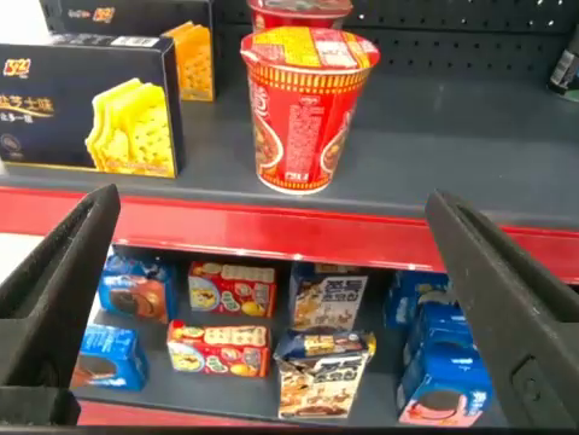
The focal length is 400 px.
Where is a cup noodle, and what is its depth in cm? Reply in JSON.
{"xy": [309, 64], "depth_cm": 22.7}
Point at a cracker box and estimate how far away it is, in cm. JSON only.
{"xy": [218, 349], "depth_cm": 53.8}
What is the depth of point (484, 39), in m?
0.459
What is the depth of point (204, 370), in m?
0.566
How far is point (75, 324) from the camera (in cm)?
9.4
